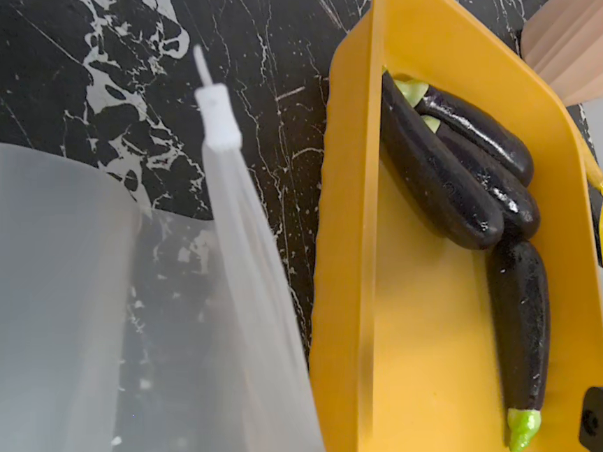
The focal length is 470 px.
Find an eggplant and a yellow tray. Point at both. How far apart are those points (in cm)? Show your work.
Eggplant: pixel (458, 207), depth ≈ 33.6 cm
Yellow tray: pixel (402, 323), depth ≈ 32.0 cm
Offset across the image ≈ 8.7 cm
Depth offset = 33.6 - 32.0 = 1.6 cm
Straight-line distance = √(offset across the image² + depth offset²) = √(8.7² + 1.6²) = 8.8 cm
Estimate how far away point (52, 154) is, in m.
0.206
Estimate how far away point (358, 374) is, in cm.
20.4
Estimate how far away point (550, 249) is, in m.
0.401
